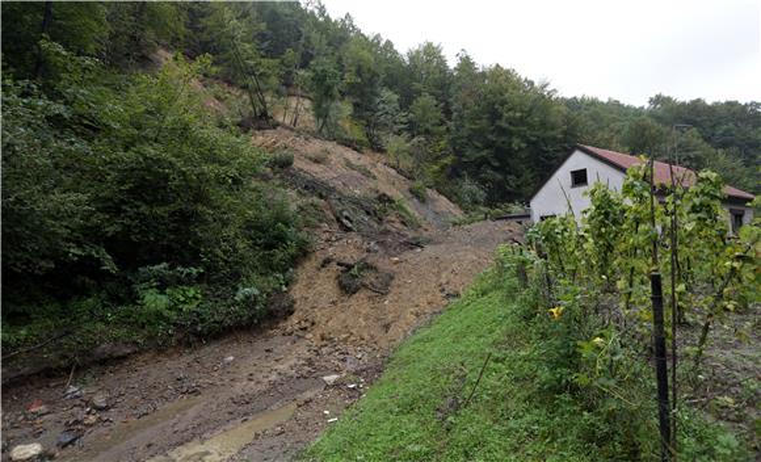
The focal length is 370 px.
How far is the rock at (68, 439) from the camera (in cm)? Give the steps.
Edge pixels: (56, 444), (80, 433)
Physical size: about 33.0 cm
Size in pixels = sqrt((80 - 56)^2 + (444 - 433)^2) = 26 px
Depth = focal length * physical size / size in pixels = 370 * 33.0 / 26 = 469.6 cm
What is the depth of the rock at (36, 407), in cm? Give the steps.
Edge pixels: (26, 410), (49, 410)
Physical size: about 30.1 cm
Size in pixels = 49 - 26 = 23 px
Depth = focal length * physical size / size in pixels = 370 * 30.1 / 23 = 484.2 cm
